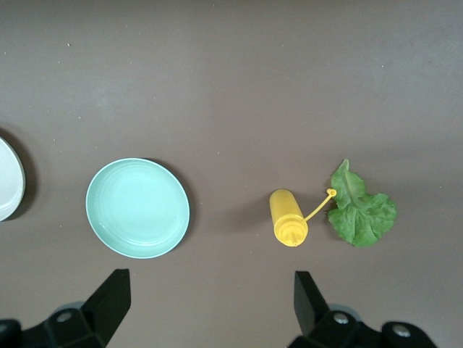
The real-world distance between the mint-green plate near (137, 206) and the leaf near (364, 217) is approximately 16.9 inches.
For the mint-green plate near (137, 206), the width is 7.7 inches.
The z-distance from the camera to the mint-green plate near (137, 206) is 21.3 inches.
